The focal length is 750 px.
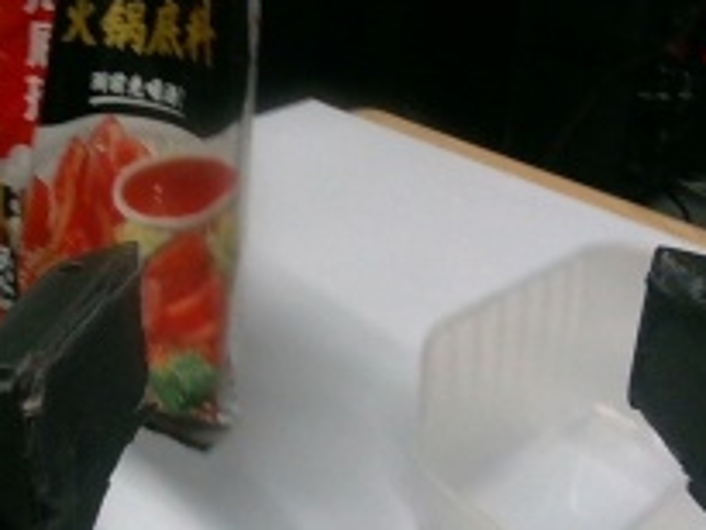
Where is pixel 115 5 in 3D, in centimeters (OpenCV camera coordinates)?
(-8.5, -9.2, 26.1)

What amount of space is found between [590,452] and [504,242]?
202 millimetres

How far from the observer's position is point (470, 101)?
1.703 metres

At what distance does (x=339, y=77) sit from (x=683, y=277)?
1657mm

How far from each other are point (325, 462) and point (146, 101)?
183mm

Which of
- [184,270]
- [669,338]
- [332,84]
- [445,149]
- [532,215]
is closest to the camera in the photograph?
[669,338]

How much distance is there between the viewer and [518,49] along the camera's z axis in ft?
5.087

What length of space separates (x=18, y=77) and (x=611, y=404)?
12.35 inches

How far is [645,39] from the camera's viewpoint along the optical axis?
165.2 centimetres

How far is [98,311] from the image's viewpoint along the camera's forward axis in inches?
3.18

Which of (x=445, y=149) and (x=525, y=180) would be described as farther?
(x=445, y=149)

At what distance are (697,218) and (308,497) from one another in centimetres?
187.5

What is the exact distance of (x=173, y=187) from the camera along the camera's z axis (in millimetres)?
285

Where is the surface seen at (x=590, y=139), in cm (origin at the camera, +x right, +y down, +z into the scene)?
(55.6, -29.7, 179.0)

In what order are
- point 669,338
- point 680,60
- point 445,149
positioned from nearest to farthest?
point 669,338 < point 445,149 < point 680,60

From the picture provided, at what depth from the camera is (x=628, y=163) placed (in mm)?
1856

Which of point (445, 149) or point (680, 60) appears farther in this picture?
point (680, 60)

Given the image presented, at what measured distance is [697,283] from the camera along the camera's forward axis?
0.308ft

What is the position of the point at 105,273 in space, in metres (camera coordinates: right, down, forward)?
(-0.030, 0.001, 0.088)

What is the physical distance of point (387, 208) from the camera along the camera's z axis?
1.891 feet

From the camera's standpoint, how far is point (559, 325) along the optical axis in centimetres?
34.2

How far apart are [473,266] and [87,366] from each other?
1.442ft

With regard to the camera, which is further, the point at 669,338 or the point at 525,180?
the point at 525,180
